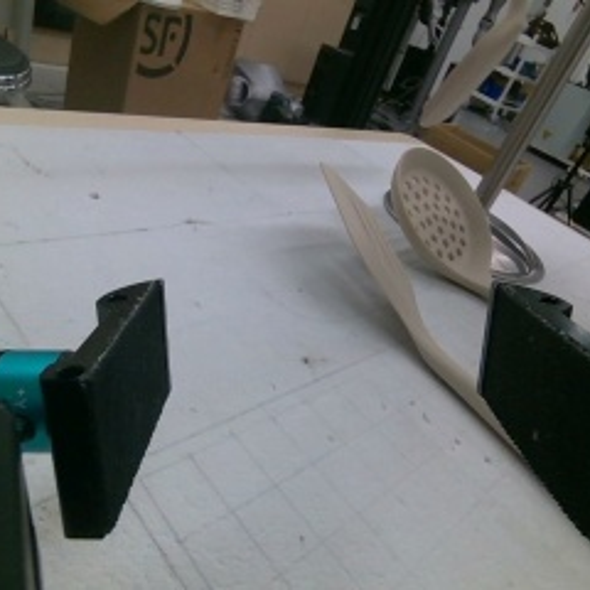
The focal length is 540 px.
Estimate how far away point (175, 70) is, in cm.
176.0
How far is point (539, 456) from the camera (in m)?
0.087
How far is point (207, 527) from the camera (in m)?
0.162
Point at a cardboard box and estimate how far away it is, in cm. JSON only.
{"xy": [151, 55], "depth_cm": 165.0}
